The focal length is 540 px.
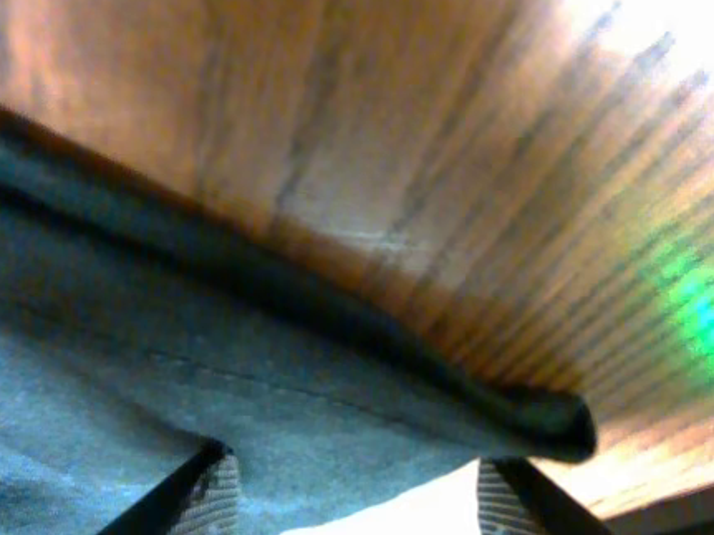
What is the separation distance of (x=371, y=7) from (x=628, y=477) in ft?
0.37

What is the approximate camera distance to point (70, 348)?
0.07 m

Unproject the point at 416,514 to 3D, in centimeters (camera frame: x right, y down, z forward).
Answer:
(1.5, 6.1, 13.3)

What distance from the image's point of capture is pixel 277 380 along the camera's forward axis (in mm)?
74

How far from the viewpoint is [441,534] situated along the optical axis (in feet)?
0.49

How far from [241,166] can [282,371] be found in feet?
0.12

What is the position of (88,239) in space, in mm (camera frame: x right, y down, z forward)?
(-26, -3, 53)

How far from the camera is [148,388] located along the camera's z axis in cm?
7.6

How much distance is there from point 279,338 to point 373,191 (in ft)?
0.09

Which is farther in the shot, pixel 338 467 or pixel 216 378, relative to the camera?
pixel 338 467

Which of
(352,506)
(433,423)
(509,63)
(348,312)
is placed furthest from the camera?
(352,506)

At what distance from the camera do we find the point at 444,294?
6.0cm

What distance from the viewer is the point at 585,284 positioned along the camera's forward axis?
58 mm

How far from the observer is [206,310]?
0.06m

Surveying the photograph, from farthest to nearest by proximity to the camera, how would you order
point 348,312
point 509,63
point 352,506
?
point 352,506 → point 348,312 → point 509,63

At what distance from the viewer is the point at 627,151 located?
0.04 meters

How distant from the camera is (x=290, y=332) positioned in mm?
65

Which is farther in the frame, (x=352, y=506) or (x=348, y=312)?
(x=352, y=506)

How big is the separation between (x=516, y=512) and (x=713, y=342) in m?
0.03

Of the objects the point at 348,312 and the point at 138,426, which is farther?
the point at 138,426

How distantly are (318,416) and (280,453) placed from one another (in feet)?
0.06

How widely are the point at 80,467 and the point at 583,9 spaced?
0.11 m

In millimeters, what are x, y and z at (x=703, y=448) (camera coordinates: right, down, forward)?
(65, 34, 99)
